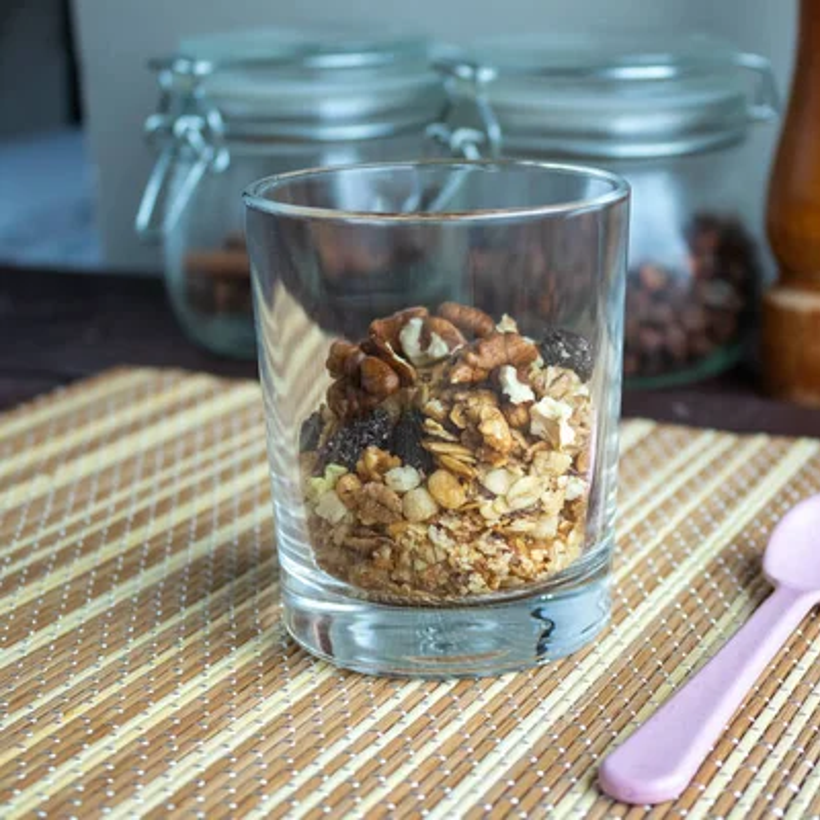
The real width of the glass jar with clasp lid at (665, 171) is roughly 94 mm.
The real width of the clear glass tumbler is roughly 64 mm.
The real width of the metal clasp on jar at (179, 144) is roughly 23 mm.
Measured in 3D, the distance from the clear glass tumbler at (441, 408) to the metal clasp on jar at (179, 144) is 232 mm.
